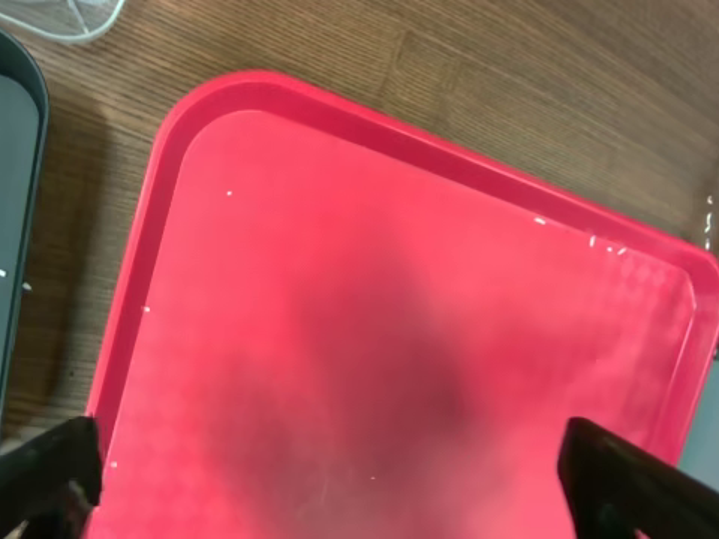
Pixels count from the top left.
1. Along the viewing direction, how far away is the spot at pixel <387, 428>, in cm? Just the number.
28.1
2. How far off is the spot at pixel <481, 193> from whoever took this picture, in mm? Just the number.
280
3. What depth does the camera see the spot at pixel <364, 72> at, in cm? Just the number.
24.4
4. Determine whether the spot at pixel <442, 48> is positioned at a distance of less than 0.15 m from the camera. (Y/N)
N
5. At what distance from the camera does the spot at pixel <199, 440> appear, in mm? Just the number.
236
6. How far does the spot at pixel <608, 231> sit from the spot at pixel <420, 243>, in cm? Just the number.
13.7
